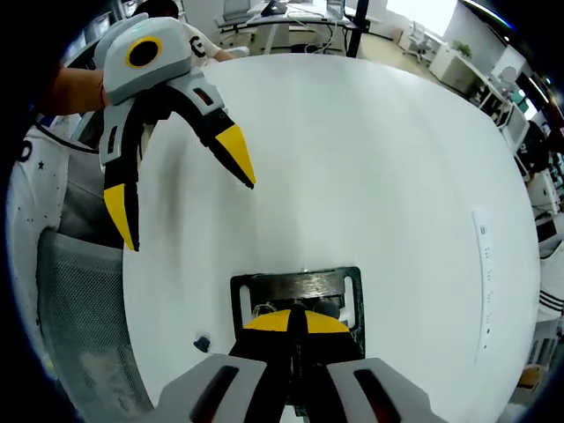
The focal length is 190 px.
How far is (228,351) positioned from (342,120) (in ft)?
1.145

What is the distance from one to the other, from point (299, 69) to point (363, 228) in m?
0.361

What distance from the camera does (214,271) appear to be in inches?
7.40

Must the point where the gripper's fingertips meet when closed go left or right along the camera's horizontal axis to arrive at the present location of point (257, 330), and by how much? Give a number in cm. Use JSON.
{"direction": "left", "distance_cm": 2.0}

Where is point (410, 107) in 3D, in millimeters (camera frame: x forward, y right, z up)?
(280, 254, 245)

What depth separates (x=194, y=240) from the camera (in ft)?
0.650

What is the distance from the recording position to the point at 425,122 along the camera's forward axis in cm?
26.9

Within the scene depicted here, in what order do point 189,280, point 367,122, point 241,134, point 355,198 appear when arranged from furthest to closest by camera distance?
1. point 367,122
2. point 355,198
3. point 189,280
4. point 241,134

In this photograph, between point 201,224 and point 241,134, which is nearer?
point 241,134

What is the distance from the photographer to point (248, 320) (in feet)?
0.568

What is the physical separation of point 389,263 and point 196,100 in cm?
25.1

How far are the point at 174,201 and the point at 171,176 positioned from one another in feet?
0.143

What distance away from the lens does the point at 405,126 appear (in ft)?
0.847

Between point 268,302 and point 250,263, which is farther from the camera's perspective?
point 250,263

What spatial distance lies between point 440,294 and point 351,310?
0.136m

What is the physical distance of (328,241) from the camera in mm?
198

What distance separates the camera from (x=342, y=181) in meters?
0.220

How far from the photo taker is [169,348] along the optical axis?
157 mm

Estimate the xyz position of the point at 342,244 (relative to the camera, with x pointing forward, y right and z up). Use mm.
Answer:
(198, 57, -24)

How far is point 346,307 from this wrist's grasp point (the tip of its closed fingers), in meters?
0.080

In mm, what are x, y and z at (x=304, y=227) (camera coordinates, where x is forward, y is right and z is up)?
(203, 15, -6)

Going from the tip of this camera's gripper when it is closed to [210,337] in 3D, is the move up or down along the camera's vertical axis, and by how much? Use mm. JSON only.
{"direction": "down", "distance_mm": 66}

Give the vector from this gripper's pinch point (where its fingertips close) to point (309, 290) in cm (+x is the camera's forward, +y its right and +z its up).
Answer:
(1.5, 1.1, 0.8)

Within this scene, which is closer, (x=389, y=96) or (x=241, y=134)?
(x=241, y=134)

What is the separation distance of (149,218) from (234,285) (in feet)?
0.516

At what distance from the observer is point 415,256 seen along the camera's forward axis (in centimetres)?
19.2

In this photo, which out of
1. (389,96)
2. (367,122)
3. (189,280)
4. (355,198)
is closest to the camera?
(189,280)
